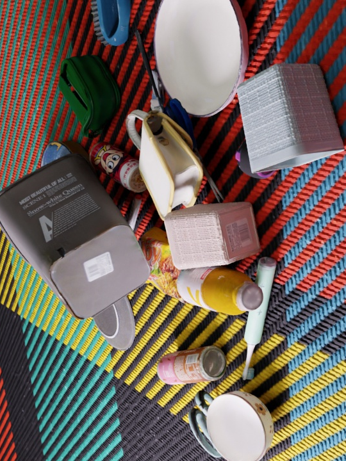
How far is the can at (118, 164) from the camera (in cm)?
105.6
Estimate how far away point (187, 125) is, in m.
0.87
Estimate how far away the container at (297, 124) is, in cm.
71.1
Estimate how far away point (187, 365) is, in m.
1.00
